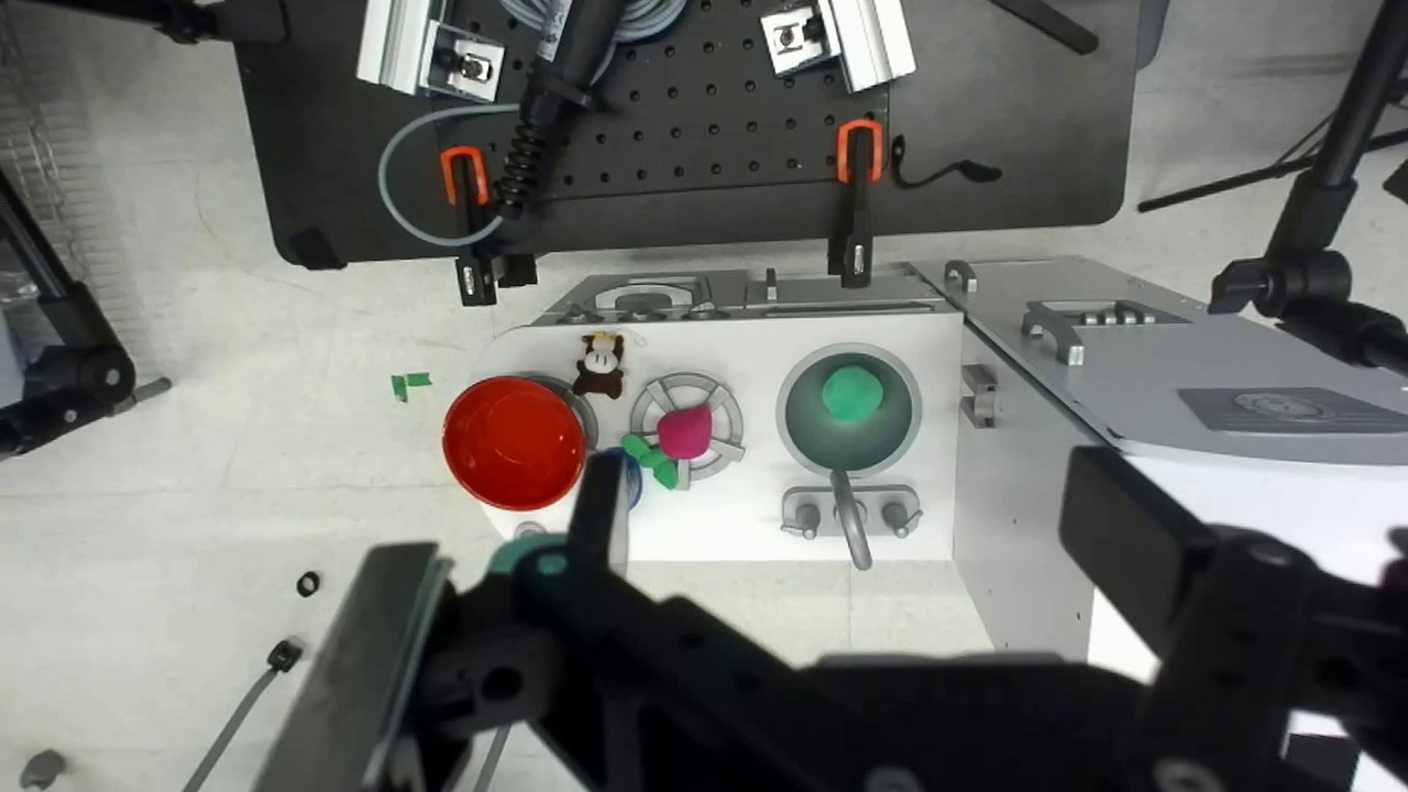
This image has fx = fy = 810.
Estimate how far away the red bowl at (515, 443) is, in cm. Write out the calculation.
Real size ≈ 15.7 cm
Opposite edges: (442, 444), (584, 444)
Size in pixels = 584 − 442 = 142 px
Distance = focal length × real size ÷ size in pixels = 810 × 15.7 ÷ 142 = 89.6 cm
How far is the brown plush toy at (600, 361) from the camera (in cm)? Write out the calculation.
Real size ≈ 6.8 cm
Opposite edges: (597, 392), (603, 332)
Size in pixels = √((603 − 597)² + (392 − 332)²) = 60 px
Distance = focal length × real size ÷ size in pixels = 810 × 6.8 ÷ 60 = 91.8 cm
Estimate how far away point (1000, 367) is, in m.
0.742
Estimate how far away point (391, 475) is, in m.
1.546
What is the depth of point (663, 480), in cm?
93.5
